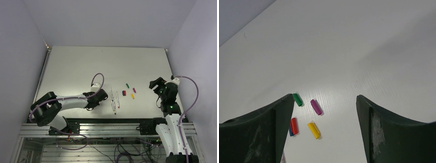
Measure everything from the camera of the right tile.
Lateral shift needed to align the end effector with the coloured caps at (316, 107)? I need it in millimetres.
Roughly 31 millimetres left.
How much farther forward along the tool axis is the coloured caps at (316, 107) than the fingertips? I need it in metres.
0.076 metres in the pointing direction.
